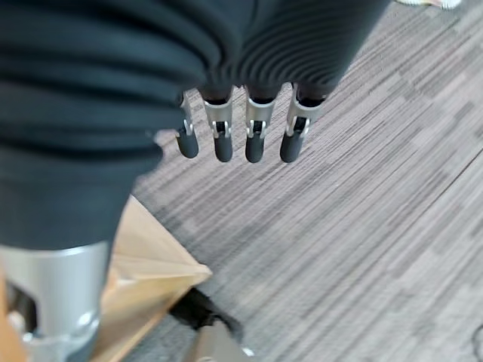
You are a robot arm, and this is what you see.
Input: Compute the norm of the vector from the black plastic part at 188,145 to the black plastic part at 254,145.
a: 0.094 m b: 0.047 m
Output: b
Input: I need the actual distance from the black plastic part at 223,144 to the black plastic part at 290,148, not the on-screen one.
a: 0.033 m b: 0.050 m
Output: b
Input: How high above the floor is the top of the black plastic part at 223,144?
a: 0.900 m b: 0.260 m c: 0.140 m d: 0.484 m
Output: d
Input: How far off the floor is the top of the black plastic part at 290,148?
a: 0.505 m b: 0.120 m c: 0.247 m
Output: a
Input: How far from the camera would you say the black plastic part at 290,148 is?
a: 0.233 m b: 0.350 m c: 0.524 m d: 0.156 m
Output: d
